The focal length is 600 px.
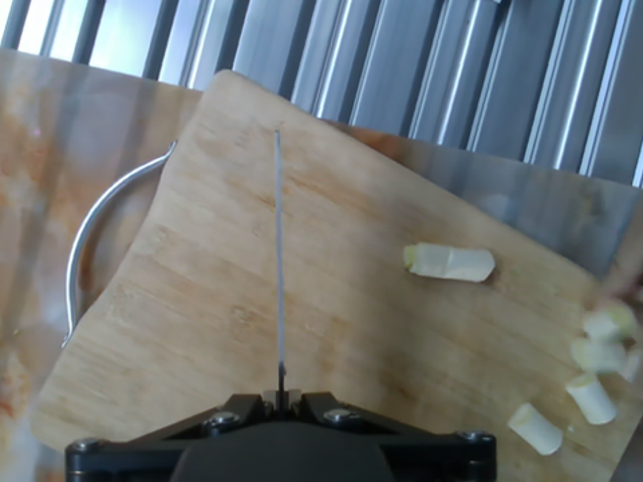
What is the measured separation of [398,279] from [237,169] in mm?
116

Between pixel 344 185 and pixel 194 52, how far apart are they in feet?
0.392

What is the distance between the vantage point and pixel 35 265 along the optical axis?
34.3cm

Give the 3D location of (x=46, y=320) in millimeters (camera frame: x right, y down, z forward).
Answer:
(-160, 46, 345)

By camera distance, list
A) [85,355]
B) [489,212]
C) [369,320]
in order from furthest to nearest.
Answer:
1. [489,212]
2. [369,320]
3. [85,355]

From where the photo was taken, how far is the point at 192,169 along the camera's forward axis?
340 mm

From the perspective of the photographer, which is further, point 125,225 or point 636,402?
point 636,402

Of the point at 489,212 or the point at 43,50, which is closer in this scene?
the point at 43,50

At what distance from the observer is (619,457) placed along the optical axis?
0.393m

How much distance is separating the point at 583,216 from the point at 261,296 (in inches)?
8.55

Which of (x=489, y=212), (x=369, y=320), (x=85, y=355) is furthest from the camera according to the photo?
(x=489, y=212)

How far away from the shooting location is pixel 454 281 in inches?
14.62

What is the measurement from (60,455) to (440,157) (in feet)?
0.951

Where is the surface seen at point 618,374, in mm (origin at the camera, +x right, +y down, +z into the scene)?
(185, 83, 389)

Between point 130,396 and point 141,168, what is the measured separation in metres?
0.130

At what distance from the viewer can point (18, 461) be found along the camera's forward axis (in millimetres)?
345

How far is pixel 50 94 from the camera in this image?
0.342 m

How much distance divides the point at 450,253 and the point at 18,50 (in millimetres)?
278

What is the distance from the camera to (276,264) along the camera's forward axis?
347mm

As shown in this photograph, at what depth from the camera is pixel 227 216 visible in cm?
34.5

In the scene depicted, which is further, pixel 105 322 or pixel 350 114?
pixel 350 114

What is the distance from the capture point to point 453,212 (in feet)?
1.214

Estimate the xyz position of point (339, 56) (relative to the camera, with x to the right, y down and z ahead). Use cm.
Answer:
(1.1, -11.4, 37.4)
